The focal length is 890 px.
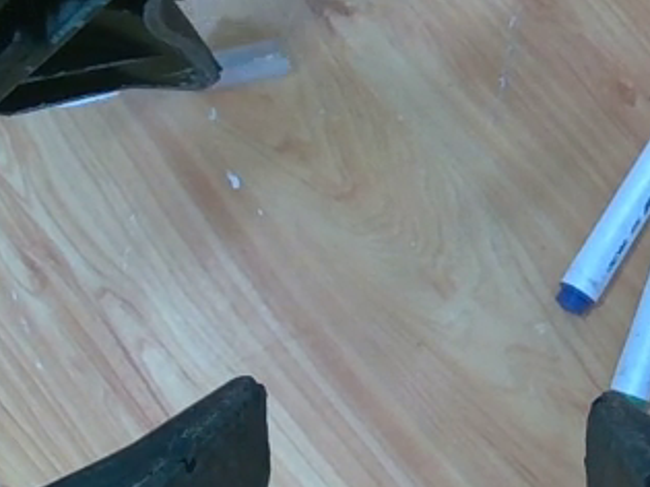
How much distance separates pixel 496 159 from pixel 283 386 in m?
0.107

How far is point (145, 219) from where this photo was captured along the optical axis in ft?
1.099

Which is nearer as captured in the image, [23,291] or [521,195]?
[521,195]

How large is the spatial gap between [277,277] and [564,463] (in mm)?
118

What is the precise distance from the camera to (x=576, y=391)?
0.920ft

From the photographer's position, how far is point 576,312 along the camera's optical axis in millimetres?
279

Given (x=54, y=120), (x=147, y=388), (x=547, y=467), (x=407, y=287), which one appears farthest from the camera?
(x=54, y=120)

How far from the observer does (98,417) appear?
327 mm

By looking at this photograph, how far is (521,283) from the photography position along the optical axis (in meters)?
0.292

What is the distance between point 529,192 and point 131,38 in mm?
133

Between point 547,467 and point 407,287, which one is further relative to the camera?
point 407,287

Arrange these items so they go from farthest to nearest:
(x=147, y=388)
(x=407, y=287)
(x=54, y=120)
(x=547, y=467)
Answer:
1. (x=54, y=120)
2. (x=147, y=388)
3. (x=407, y=287)
4. (x=547, y=467)

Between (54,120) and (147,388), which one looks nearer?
(147,388)

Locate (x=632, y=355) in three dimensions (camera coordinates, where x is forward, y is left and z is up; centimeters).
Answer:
(26.8, -9.7, -3.5)

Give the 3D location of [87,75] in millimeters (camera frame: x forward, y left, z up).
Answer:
(283, 69, 50)

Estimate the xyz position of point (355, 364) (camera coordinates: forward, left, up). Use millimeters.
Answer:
(304, -12, -42)

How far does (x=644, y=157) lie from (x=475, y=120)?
0.196ft

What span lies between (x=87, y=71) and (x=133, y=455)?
7.47 inches

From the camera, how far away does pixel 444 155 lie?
0.307 meters

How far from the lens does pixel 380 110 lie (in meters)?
0.316

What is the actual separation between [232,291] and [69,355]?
6.5cm

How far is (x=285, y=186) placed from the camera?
0.322 metres

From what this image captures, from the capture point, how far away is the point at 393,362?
0.300 metres
